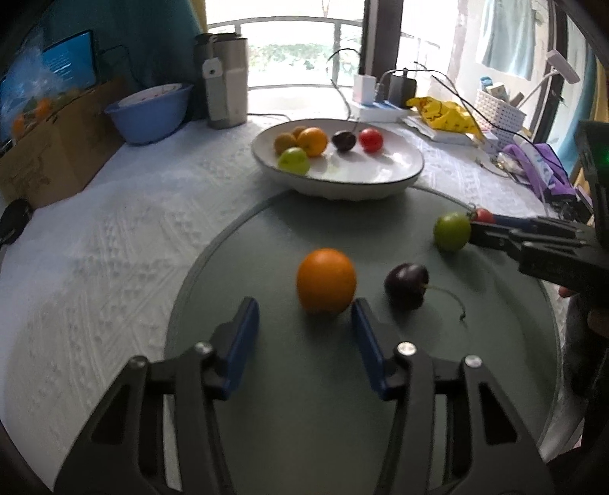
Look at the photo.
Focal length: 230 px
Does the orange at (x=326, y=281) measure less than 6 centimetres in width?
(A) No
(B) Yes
(B)
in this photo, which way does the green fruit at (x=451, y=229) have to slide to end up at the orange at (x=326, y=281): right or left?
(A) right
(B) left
(B)
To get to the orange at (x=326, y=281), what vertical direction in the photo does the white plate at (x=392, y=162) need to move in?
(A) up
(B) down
(B)
